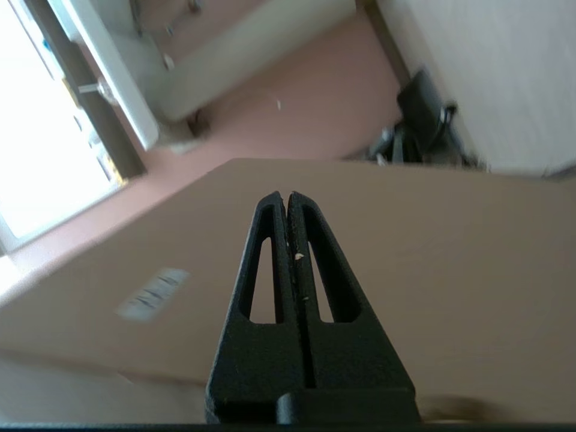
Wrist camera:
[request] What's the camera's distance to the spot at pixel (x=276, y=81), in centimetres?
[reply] Depth: 142 cm.
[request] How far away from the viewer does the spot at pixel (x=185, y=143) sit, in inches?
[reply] The depth is 54 in.
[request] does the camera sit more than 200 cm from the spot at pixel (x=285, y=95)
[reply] no
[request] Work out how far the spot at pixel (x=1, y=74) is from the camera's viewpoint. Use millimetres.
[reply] The spot at pixel (x=1, y=74) sits about 1544 mm away.
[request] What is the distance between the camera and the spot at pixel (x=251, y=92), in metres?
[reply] The depth is 1.43 m.
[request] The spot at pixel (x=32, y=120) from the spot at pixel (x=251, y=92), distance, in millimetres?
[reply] Approximately 980 mm.
